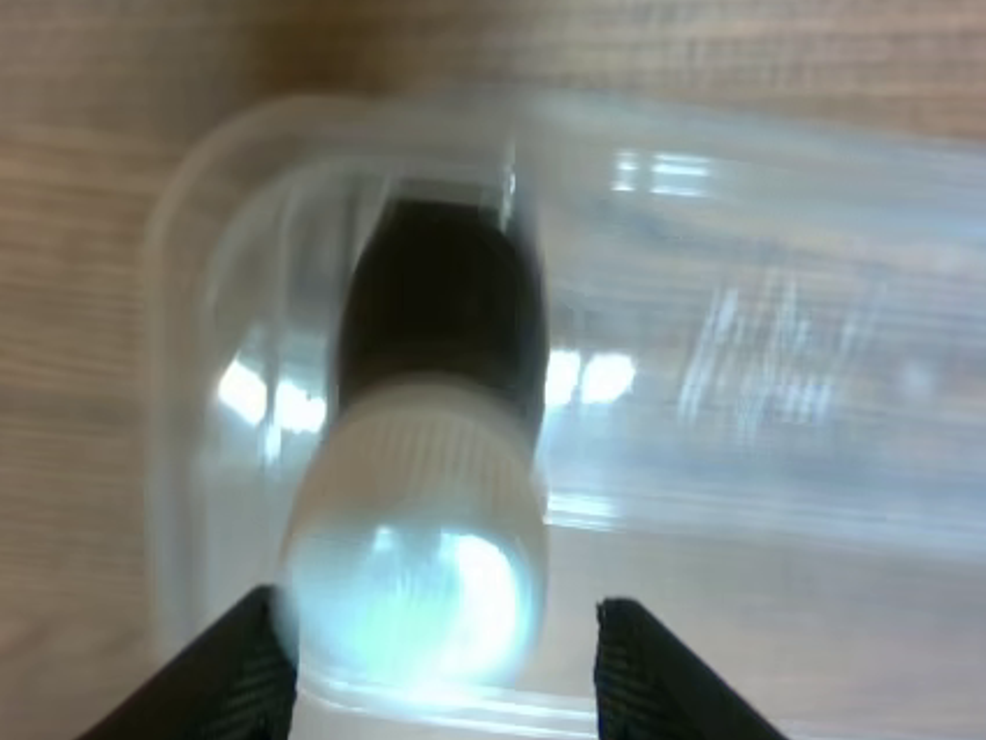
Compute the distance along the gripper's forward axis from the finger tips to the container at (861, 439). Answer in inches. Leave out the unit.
4.1
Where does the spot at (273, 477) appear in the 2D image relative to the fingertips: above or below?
above
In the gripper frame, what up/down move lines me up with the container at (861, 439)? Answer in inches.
down by 1.5
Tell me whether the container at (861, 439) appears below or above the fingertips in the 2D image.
above
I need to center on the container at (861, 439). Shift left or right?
right
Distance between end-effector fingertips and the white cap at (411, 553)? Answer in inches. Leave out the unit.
0.9
